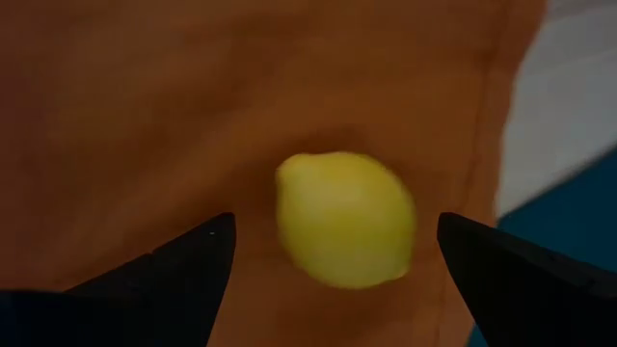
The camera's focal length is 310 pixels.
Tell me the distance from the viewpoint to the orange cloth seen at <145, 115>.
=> 10.2cm
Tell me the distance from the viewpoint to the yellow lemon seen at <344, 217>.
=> 9.6cm
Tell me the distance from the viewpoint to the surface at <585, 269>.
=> 6.6cm
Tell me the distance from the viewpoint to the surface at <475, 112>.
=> 13.0cm
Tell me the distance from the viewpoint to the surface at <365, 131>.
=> 12.1cm
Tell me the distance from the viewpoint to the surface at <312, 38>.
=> 11.1cm
